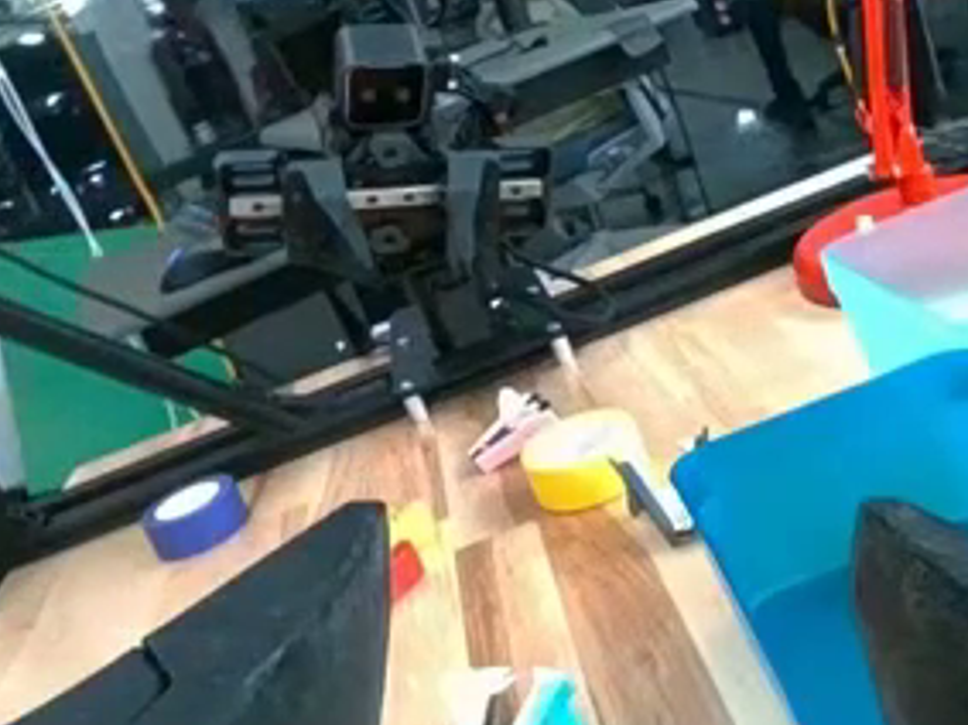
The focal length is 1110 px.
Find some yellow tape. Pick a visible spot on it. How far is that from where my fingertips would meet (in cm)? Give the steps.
Where the fingertips would meet: pixel (640, 542), depth ≈ 10.9 cm
Yellow tape: pixel (569, 453), depth ≈ 55.7 cm
Ahead = object depth - fingertip depth = 55.7 - 10.9 = 44.8 cm
Right of the fingertips ≈ 0.8 cm
Down from the fingertips ≈ 3.1 cm
Total distance = √(ahead² + right² + down²) = √(44.8² + 0.8² + 3.1²) = 44.9 cm
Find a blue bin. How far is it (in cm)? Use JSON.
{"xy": [959, 439], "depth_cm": 42.0}
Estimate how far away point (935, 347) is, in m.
0.46
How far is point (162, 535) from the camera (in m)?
0.68
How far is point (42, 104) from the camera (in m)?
3.85
